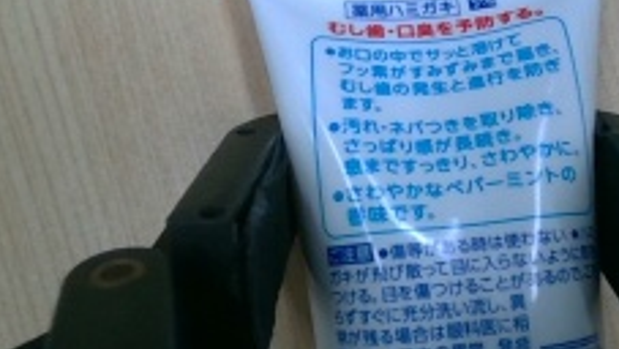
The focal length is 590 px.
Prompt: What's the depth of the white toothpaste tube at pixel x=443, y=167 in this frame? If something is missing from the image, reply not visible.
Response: I'd estimate 77 mm.

